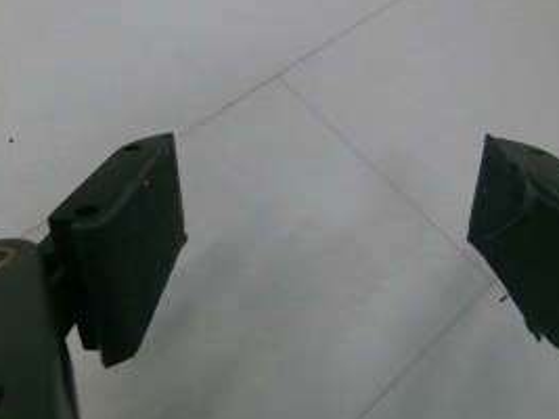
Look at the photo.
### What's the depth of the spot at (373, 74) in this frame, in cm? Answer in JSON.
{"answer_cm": 15.3}

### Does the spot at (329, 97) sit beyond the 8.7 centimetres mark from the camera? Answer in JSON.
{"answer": true}

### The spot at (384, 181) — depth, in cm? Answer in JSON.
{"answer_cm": 13.5}

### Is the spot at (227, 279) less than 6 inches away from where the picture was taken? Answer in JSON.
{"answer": true}

